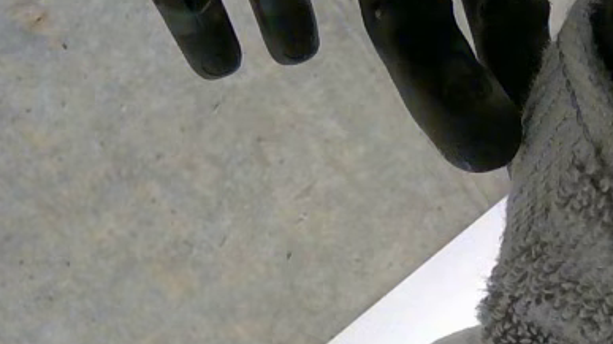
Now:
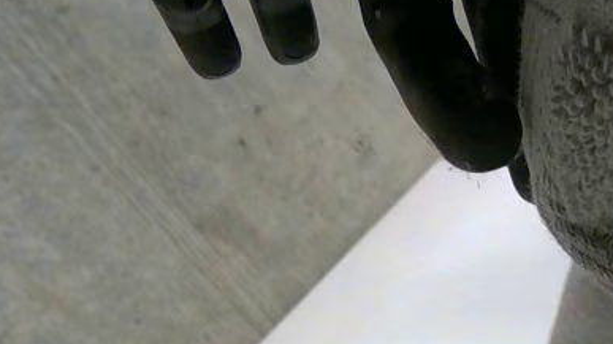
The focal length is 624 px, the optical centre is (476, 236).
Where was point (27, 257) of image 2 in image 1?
[326, 134]
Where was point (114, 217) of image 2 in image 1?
[382, 109]
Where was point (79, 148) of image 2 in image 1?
[363, 53]
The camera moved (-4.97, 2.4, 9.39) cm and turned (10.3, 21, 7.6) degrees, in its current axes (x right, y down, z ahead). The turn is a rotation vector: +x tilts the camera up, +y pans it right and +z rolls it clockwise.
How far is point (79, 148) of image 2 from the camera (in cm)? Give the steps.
In image 1: (363, 53)
Lens distortion: small
With the camera's turn undone = (363, 53) rotated by (-10.3, -21, -7.6) degrees = (87, 187)
Parallax in y = 187 - 148 = 39 px
Pixels from centre = 187 - 236 = -49 px
Depth = (focal length * move down - pixels from centre * move ahead) / parallax = (624 * 2.4 - (-49) * 9.39) / 39 = (1497.6 - (-460.11)) / 39 = 1957.71 / 39 = 50.2 cm
